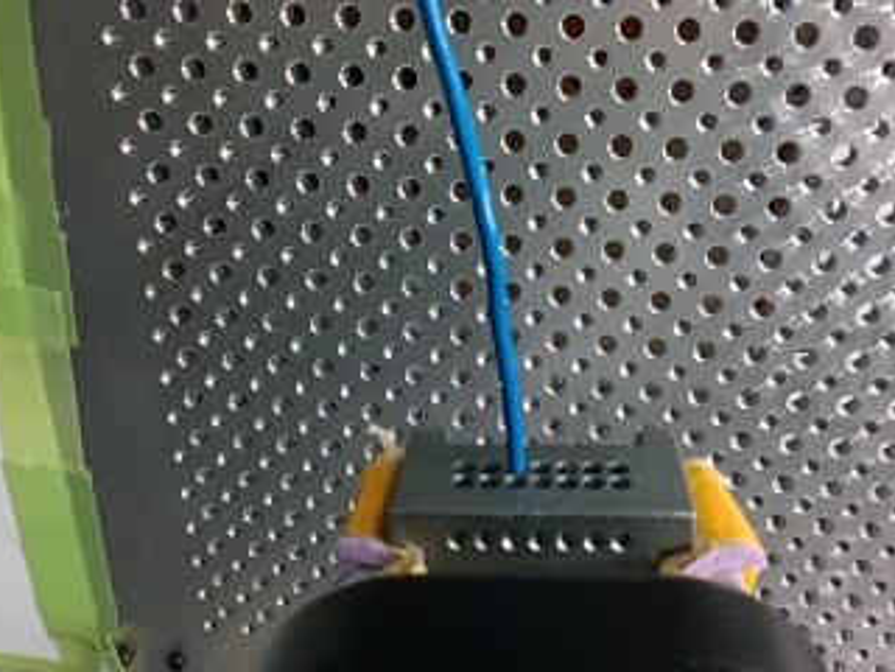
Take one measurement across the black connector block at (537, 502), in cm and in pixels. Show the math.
Physical size: about 4.1 cm
Edge pixels: (390, 502), (689, 502)
Size in the image = 689 - 390 = 299 px
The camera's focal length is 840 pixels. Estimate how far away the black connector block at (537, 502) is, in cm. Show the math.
Depth = focal length * physical size / size in the image = 840 * 4.1 / 299 = 11.5 cm
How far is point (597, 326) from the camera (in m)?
0.344
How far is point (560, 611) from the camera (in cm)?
7.8
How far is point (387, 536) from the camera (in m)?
0.115
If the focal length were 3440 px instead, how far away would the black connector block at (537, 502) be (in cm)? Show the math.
Depth = focal length * physical size / size in the image = 3440 * 4.1 / 299 = 47.2 cm
